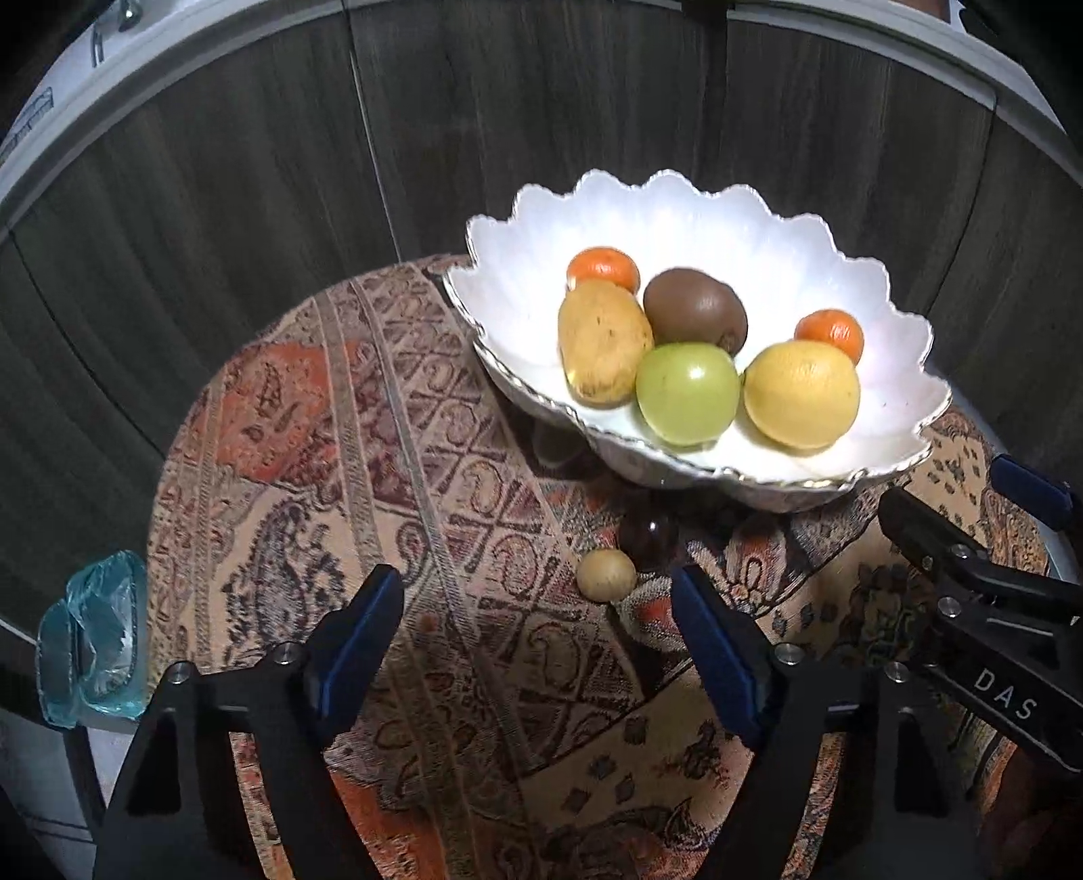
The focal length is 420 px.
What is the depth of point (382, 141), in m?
0.29
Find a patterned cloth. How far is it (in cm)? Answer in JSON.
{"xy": [532, 732], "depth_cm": 12.9}
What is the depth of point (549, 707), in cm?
13.4
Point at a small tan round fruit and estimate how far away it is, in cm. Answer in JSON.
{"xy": [607, 573], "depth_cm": 14.8}
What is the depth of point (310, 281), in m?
0.37
